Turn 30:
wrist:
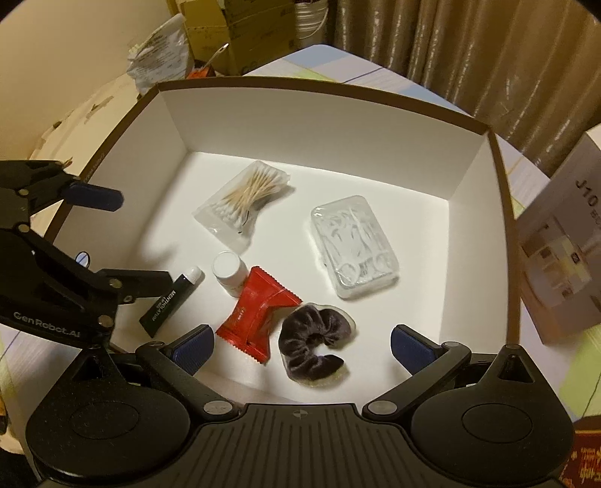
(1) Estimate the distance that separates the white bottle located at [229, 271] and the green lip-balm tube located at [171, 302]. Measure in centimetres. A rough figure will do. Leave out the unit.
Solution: 8
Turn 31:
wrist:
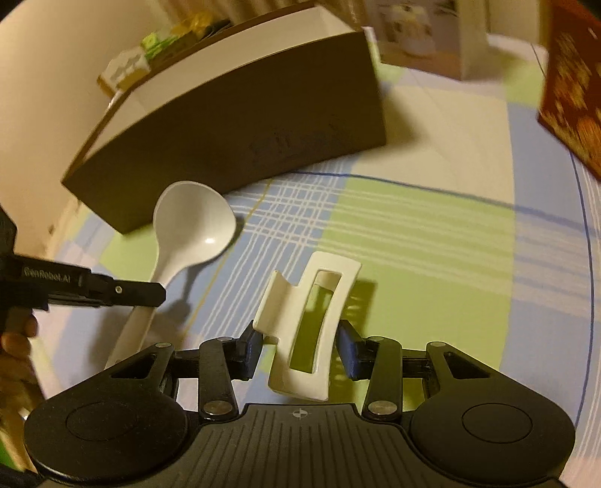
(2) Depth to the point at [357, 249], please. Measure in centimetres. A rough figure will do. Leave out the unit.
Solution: 22
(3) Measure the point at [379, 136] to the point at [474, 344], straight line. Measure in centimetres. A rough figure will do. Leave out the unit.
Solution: 20
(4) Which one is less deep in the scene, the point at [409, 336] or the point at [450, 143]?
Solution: point at [409, 336]
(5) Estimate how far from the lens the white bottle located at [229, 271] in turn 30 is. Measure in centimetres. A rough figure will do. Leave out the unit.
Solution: 22
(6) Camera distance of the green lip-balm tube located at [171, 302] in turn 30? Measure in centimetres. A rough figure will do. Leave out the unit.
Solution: 25
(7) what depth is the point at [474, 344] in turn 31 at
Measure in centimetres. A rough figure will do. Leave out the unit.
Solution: 15
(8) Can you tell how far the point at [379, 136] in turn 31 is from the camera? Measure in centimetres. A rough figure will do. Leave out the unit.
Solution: 24
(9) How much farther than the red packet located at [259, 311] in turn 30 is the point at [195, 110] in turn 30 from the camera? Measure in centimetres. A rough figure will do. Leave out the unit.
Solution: 4
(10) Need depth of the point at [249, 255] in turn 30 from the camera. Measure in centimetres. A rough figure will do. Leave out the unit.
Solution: 27
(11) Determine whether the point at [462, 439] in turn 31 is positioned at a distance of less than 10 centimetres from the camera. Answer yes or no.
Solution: yes
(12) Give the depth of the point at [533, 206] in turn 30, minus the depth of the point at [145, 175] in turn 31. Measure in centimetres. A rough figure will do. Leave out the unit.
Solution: -7
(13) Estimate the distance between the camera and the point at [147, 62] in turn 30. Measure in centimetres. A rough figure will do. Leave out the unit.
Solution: 74
